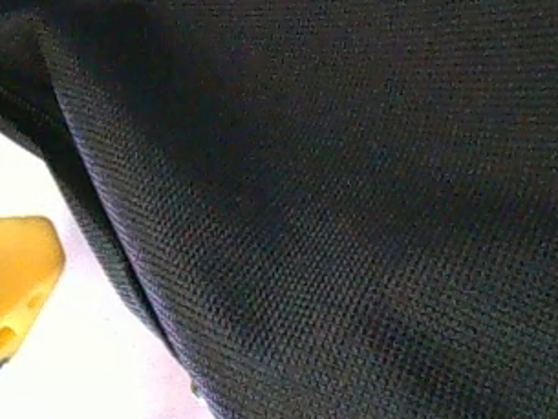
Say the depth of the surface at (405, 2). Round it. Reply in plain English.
Approximately 14cm.
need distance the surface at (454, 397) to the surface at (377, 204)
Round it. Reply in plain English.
roughly 4cm
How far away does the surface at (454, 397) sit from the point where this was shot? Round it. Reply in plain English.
Depth: 10cm.
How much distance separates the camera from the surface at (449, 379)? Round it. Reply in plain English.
Around 10cm.
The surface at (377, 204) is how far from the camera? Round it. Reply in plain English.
About 13cm.
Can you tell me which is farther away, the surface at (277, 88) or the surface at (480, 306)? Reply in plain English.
My answer is the surface at (277, 88).
